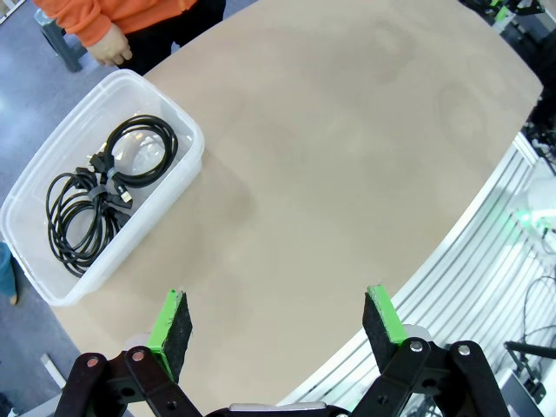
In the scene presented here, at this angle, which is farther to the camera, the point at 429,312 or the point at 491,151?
the point at 429,312

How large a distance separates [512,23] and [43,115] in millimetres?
3497

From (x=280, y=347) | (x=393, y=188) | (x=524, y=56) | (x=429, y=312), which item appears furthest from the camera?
(x=524, y=56)

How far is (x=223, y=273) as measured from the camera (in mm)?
476

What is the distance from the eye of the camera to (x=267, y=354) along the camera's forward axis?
456mm

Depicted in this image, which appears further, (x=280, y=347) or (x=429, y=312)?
(x=429, y=312)

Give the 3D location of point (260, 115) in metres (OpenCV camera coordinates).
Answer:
(-0.029, -0.170, 0.523)

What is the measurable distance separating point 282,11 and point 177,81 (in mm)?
268

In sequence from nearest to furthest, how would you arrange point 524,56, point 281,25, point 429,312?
point 281,25
point 429,312
point 524,56

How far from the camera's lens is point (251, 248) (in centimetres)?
48.4

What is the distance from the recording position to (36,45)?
1.56m

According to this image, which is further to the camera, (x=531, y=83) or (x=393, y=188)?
(x=531, y=83)

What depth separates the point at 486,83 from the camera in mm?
563

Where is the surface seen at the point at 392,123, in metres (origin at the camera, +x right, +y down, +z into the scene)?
(0.209, -0.164, 0.530)

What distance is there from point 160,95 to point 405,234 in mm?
436

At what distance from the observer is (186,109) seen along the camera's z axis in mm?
521

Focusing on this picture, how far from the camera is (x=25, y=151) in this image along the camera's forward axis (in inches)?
56.16

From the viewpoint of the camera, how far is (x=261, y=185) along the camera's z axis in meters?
0.50

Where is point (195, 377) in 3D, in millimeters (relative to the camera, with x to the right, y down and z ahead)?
(-130, 260, 444)

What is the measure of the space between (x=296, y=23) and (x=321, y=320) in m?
0.56

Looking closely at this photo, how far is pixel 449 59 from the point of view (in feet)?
1.86

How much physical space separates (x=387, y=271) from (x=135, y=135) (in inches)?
19.06

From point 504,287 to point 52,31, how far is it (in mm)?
2144
